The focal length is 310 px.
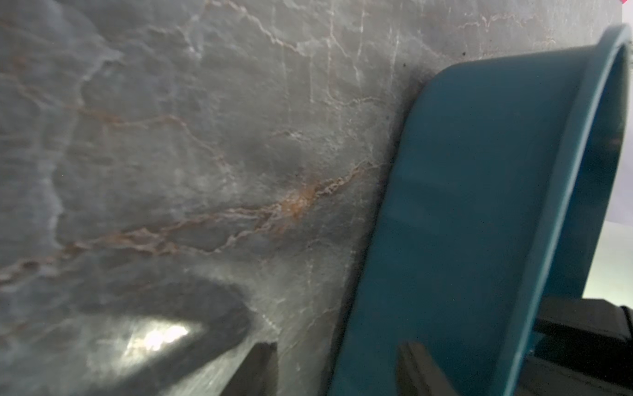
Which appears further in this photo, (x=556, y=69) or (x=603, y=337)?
(x=603, y=337)

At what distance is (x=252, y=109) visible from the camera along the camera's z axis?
8.8 cm

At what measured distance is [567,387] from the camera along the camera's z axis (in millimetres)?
106

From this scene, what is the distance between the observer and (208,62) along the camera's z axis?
0.077 m

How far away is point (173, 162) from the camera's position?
7.8 centimetres

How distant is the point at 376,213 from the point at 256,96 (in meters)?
0.075

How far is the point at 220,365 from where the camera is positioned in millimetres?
102

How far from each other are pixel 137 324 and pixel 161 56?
0.061 m

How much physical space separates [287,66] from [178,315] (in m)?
0.073

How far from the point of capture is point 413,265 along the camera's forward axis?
108 millimetres

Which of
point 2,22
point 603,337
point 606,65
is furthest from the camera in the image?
point 603,337

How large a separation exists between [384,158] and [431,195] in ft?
0.107

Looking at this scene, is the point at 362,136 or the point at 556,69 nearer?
the point at 556,69

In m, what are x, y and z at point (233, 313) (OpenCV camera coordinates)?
(-0.026, 0.034, 0.101)

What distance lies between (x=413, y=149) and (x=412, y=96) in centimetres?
3.1

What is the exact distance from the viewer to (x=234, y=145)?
0.087 metres

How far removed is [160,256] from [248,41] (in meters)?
0.057

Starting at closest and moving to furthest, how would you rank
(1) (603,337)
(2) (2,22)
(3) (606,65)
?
(2) (2,22) → (3) (606,65) → (1) (603,337)

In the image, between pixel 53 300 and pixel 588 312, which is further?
pixel 588 312

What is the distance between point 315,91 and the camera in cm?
10.1

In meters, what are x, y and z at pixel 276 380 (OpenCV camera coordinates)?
(-0.014, 0.061, 0.117)

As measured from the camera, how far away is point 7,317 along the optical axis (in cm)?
6.6

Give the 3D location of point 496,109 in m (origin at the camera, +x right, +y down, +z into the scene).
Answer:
(0.057, -0.026, 0.094)
